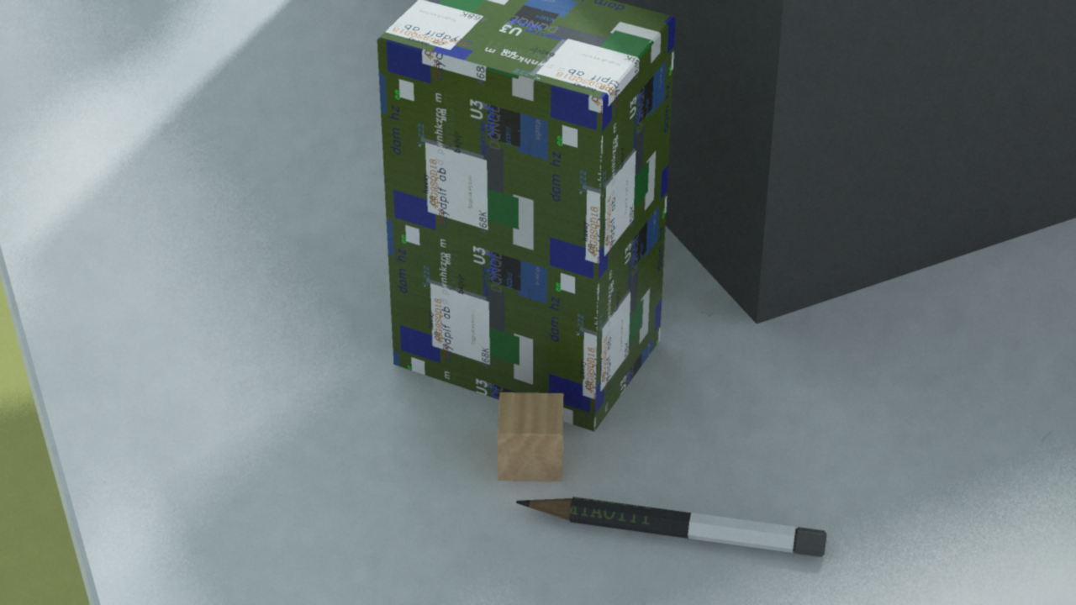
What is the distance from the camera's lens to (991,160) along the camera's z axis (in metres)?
0.937

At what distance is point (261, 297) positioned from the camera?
941 mm

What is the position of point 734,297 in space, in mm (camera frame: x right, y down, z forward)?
(84, -2, 939)

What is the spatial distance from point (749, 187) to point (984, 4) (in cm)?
12.0

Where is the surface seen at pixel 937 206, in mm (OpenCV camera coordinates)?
(172, -41, 938)

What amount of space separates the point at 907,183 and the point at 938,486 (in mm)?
141

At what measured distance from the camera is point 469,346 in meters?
0.878

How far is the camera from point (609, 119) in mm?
785

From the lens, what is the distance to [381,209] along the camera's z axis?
39.00 inches

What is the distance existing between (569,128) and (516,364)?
0.122 meters

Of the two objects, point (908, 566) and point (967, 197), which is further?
point (967, 197)

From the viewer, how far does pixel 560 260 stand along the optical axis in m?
0.828

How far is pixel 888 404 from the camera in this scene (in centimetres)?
88.7

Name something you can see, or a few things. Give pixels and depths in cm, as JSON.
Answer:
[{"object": "cube", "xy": [530, 437], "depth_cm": 83.6}]

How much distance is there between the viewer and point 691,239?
37.84 inches

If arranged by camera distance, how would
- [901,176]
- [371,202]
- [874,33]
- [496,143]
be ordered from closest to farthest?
1. [496,143]
2. [874,33]
3. [901,176]
4. [371,202]

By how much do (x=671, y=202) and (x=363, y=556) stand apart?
0.240 m

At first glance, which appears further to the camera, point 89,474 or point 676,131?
point 676,131
